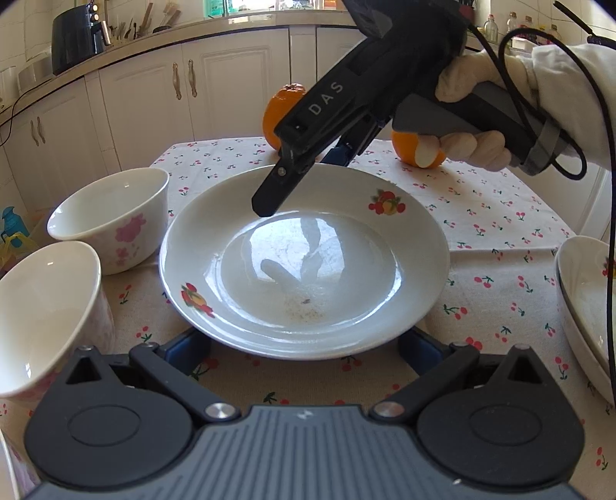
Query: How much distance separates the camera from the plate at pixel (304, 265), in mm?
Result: ~186 mm.
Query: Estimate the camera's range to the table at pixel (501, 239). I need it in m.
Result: ~0.225 m.
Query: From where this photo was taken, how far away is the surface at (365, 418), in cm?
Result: ~5.7 cm.
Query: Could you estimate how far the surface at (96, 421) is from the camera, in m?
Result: ~0.045 m.
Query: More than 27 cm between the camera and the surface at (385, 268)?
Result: No.
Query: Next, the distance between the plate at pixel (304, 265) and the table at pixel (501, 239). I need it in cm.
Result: ~19.1 cm.
